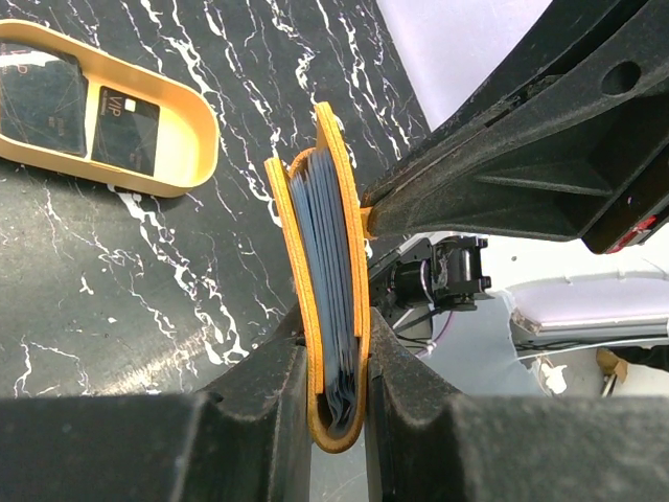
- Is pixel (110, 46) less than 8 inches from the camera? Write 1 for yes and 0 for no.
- 0
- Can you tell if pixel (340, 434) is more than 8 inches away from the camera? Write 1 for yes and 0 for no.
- 0
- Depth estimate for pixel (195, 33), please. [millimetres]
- Roughly 496 millimetres
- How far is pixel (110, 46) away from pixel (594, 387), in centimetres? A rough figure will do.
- Roughly 349 centimetres
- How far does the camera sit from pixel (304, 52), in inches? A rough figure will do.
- Roughly 24 inches
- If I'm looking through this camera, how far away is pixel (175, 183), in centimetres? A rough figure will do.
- Roughly 40 centimetres
